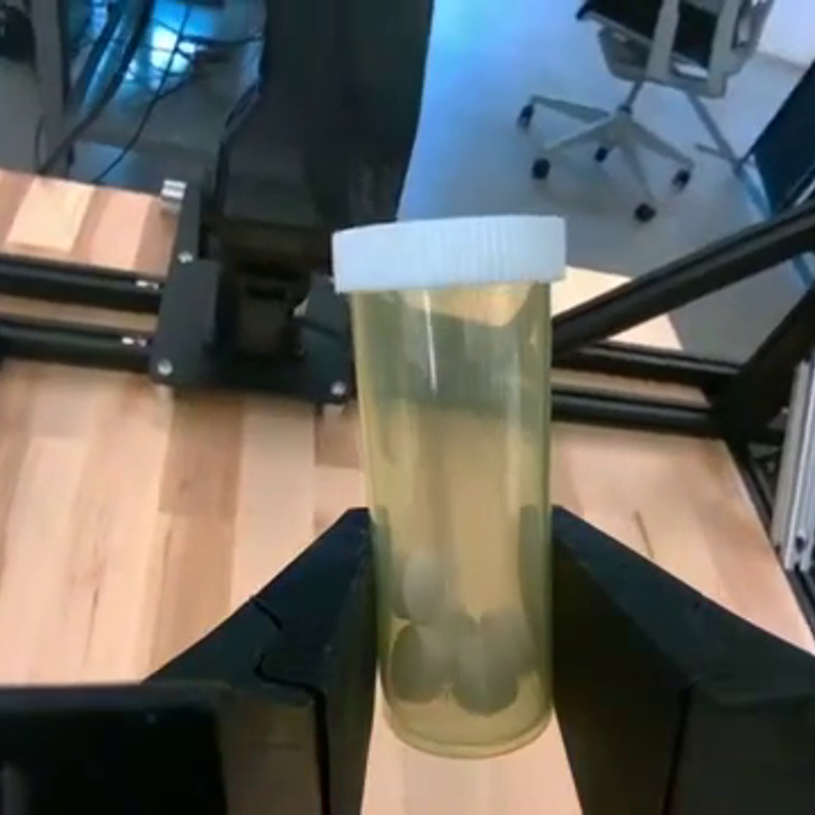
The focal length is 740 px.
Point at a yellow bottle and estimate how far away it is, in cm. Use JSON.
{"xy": [456, 485], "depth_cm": 8.4}
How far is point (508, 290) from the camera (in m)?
0.082
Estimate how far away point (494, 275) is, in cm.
8.0
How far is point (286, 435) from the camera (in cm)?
46.4
